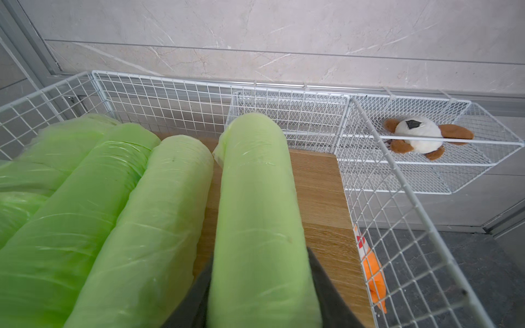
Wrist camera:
[request] If the camera's view of one object were obstructed by the other after lining them up, which would be getting obstructed, the brown-and-white plush toy at 414,126 or the lime green roll at 139,280?
[reply] the brown-and-white plush toy
[request] If an editor dragged the two together until they overlapped, respecting occlusion by depth, which of the lime green roll at 139,280 or the brown-and-white plush toy at 414,126 would stay fully visible?
[reply] the lime green roll
[request] Which side of the photo, bottom or top, should a crop start from so that the brown-and-white plush toy at 414,126 disappears before the lime green roll at 139,280?
[reply] top
[request] Placing a thin print of this photo face down on a lightbox and looking down through the paper, which side would the lime green roll at 139,280 appear on: right or left?
[reply] right
